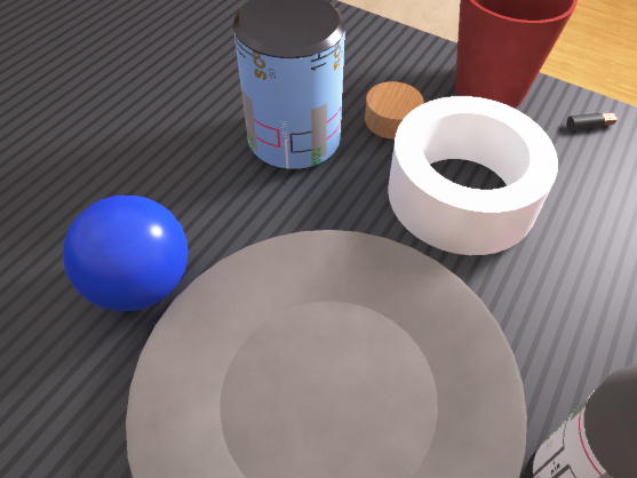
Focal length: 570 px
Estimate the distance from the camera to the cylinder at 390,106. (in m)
roughly 0.458 metres
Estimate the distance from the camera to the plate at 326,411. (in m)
roughly 0.328 metres
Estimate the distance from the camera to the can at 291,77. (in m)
roughly 0.370 metres
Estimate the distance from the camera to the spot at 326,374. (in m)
roughly 0.341 metres
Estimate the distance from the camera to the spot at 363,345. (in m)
roughly 0.351 metres
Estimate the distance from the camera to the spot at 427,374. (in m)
roughly 0.340 metres
